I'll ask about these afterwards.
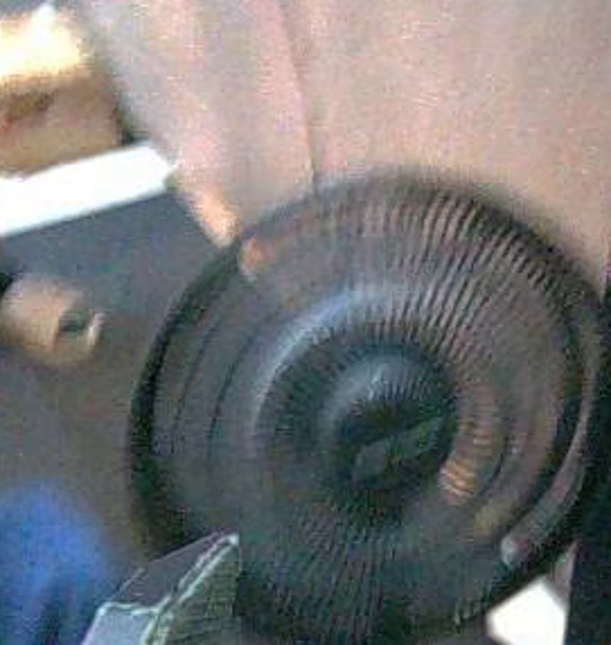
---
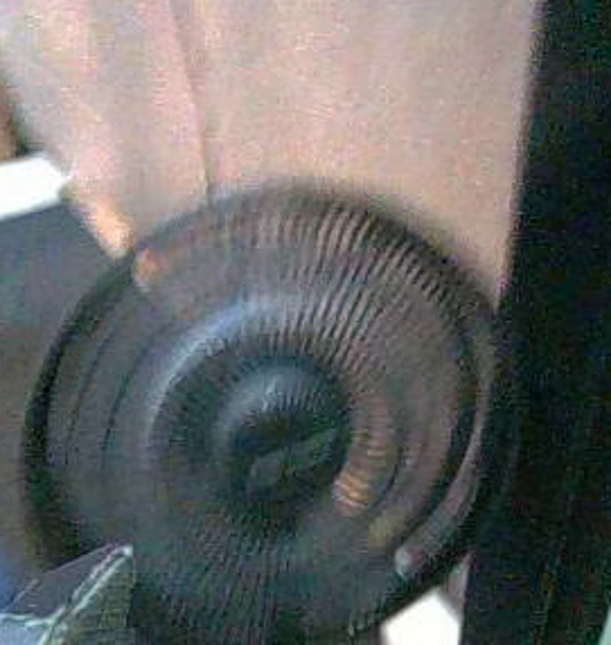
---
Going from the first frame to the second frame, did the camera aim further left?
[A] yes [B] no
B
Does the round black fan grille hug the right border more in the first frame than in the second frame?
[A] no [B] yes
B
